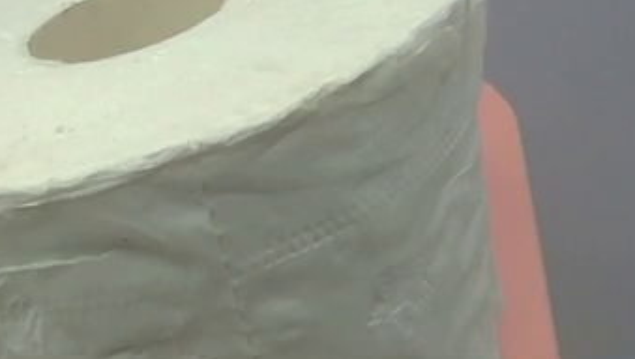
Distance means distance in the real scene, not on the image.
(1) Length of the straight line joining the point at (542, 14) and the point at (251, 279)?
Solution: 0.423 metres
(2) What distance is the point at (328, 197) from the camera at?
Solution: 0.095 metres
(3) Please determine how far apart the point at (180, 57) and the point at (206, 268) are.
Solution: 0.030 metres
(4) depth check: the point at (381, 64) beyond the point at (542, 14)? (Y/N)
Solution: N
(5) At what distance from the camera does the point at (206, 268) appear?
Solution: 0.091 metres
(6) How far off is the point at (381, 64) from the point at (206, 287)?
Solution: 0.032 metres
